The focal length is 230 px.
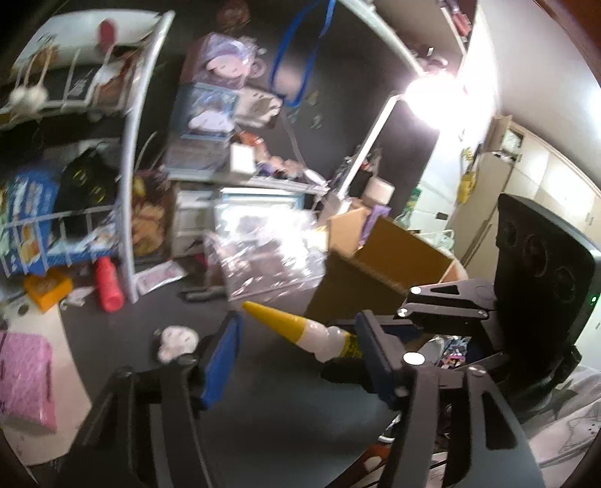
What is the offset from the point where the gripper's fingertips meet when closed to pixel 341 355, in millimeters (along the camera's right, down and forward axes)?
(22, 19, -20)

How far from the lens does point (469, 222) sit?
2.216 m

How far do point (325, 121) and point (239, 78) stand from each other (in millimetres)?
373

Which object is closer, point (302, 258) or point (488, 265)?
point (302, 258)

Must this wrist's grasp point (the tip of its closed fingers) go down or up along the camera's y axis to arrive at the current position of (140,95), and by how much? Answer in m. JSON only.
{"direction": "up", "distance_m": 0.181}

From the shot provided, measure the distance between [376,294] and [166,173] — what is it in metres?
0.328

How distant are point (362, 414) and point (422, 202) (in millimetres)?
1169

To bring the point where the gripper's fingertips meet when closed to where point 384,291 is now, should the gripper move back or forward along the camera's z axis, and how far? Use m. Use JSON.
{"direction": "forward", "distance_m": 0.084}

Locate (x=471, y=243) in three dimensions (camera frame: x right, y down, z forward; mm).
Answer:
(2069, -128, 2217)

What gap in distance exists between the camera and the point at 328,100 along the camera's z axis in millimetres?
547

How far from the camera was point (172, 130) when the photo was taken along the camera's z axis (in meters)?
0.285

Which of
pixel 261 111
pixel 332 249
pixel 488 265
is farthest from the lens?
pixel 488 265

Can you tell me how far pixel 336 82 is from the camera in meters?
0.519

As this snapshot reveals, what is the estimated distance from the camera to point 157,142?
0.922ft

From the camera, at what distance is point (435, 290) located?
6.21 inches

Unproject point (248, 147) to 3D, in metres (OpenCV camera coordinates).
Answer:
(-0.088, -0.181, 0.357)

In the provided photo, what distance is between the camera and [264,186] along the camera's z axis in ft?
1.332

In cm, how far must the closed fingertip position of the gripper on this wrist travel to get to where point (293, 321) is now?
2.0

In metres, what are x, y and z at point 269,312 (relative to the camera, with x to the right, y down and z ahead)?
(-0.015, 0.030, 0.112)

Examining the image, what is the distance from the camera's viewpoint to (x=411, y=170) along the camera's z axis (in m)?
0.671

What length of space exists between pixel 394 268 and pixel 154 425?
406 mm

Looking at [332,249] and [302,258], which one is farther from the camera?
[302,258]

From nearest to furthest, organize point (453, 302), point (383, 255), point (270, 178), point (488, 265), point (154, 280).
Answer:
point (453, 302) → point (154, 280) → point (383, 255) → point (270, 178) → point (488, 265)

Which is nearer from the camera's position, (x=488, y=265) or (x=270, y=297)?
(x=270, y=297)

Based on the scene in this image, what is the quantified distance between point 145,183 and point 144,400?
31.4 centimetres

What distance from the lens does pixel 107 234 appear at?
0.700ft

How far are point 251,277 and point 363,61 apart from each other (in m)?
0.700
